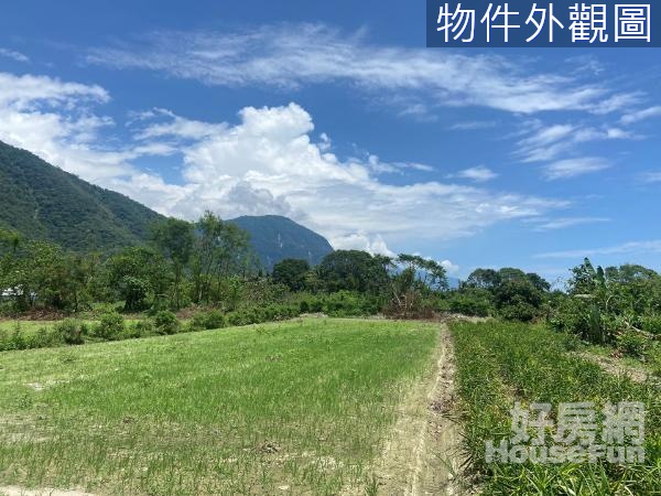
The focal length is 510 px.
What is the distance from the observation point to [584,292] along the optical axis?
1175 inches

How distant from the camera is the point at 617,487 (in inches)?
207

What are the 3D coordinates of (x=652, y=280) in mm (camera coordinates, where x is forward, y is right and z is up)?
(43031, 27335, -2757)

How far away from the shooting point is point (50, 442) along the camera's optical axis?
26.3 ft

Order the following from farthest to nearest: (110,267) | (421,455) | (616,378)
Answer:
1. (110,267)
2. (616,378)
3. (421,455)

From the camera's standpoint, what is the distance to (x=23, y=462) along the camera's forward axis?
23.5 feet

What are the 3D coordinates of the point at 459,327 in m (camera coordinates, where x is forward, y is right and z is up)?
(36.16, 9.23, -5.69)

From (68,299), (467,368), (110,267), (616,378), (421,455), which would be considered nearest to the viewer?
(421,455)

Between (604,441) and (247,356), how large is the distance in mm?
14795

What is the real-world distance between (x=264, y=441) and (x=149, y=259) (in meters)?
52.4

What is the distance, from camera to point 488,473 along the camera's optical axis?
6707 mm

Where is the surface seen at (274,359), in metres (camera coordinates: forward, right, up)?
(18.42, -2.02, -4.06)

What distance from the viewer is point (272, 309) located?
48.0m

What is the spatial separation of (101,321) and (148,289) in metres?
22.0

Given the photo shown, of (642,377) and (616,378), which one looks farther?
(642,377)

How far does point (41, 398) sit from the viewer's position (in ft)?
37.6

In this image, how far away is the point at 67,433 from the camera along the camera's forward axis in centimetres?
865

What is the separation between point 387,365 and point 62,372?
10.2 metres

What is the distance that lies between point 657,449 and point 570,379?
500 centimetres

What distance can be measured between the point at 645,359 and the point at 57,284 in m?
42.3

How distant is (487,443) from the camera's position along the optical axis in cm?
679

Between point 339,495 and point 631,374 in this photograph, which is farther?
point 631,374

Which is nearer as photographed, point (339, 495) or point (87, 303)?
point (339, 495)
